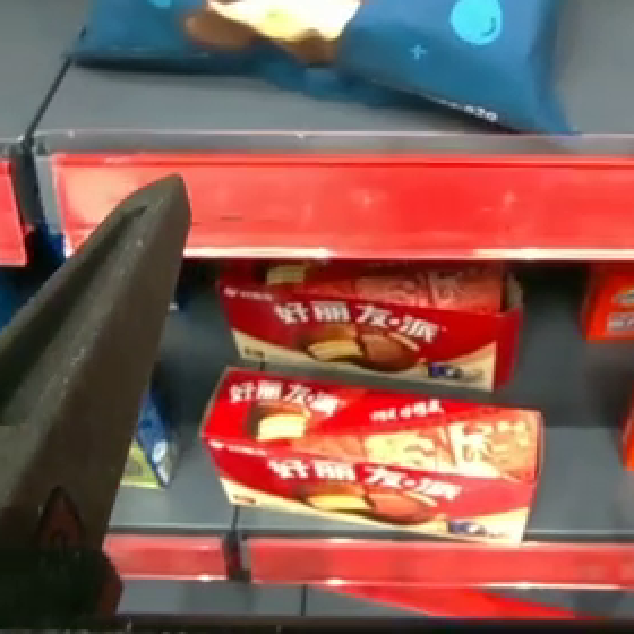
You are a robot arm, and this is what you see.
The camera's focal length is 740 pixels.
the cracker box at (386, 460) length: 23cm
